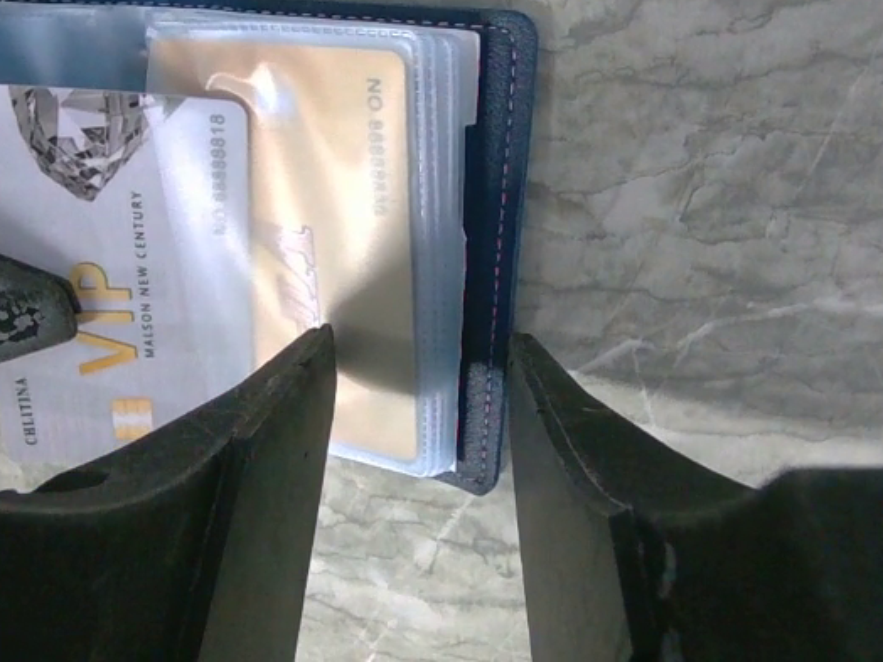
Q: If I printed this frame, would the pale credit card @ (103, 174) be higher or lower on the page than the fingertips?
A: higher
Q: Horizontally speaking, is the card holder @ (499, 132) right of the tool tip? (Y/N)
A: Y
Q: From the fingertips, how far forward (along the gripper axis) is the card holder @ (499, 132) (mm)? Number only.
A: 20
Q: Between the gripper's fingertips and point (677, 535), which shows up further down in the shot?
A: point (677, 535)
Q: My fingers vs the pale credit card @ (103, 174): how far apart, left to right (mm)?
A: 61 to the left
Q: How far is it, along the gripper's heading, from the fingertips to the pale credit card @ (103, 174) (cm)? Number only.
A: 2.0
